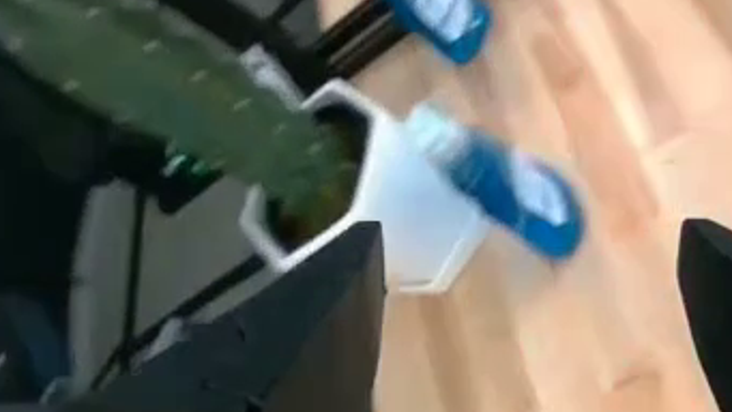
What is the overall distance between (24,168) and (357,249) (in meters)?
3.240

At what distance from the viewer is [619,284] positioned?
458mm

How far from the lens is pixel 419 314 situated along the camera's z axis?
1.891 feet

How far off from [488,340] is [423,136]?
18.7 centimetres

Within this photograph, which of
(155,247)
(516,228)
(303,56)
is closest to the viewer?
(516,228)

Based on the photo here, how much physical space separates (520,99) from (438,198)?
13.2 cm

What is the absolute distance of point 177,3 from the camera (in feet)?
2.161

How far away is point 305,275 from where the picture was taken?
0.087 m

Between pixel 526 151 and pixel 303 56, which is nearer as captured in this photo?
pixel 526 151

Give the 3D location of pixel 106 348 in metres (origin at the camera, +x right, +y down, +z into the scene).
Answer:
(-0.881, 0.486, 2.656)

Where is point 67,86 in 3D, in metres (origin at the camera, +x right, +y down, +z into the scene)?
(-0.162, -0.067, 0.411)

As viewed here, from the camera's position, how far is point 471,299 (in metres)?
0.544

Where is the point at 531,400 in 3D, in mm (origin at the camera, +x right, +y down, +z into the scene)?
(114, 132, 478)

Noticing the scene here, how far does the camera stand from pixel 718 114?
1.471ft

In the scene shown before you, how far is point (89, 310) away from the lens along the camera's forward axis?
2864 mm

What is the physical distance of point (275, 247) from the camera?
0.511 metres

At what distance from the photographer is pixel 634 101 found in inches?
19.68

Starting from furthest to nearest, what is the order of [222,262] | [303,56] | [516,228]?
[222,262]
[303,56]
[516,228]

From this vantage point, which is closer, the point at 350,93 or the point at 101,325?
the point at 350,93

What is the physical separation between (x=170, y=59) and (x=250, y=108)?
2.25 inches

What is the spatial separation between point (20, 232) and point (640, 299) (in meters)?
2.853

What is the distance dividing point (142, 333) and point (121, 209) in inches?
28.37
